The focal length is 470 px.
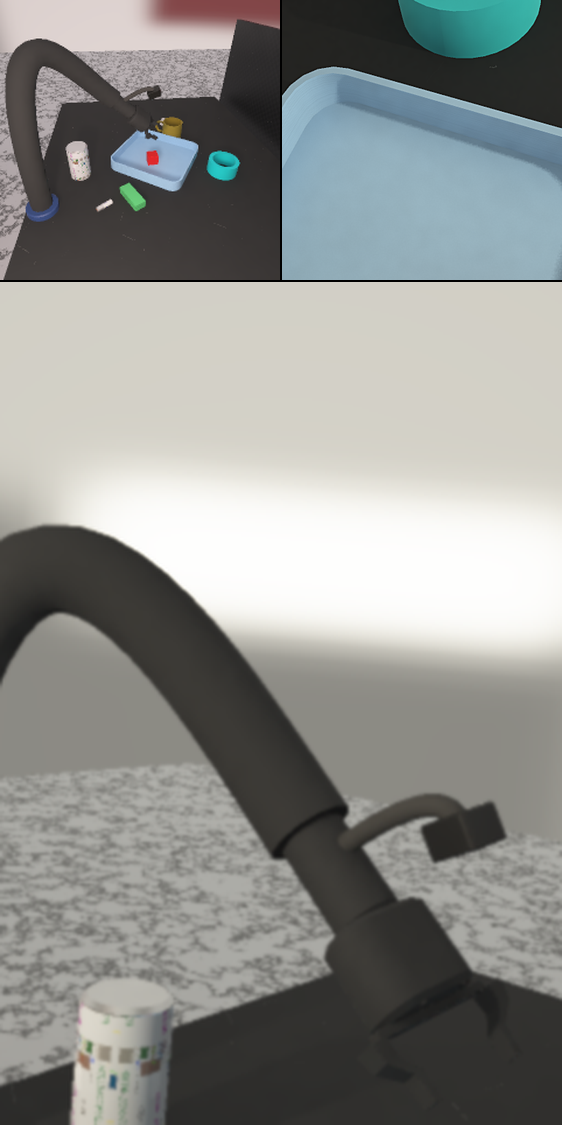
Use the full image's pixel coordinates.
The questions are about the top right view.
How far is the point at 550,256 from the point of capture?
261 mm

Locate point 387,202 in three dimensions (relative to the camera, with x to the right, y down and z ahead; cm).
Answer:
(-2.1, 3.8, 28.7)

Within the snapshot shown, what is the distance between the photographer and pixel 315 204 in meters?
0.29

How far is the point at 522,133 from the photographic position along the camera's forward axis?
10.54 inches

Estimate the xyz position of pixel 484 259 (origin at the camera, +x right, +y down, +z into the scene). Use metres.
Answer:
(0.035, 0.067, 0.265)

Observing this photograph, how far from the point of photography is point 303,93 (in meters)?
0.30

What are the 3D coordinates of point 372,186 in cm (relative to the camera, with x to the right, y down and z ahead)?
(-3.1, 2.9, 29.3)

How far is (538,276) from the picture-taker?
0.844 feet

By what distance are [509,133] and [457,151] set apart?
38 mm

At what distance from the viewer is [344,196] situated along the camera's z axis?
29.2cm

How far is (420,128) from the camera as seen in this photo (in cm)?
30.7

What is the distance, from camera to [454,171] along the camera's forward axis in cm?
29.0

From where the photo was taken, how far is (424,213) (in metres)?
0.28

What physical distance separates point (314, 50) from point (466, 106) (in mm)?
143
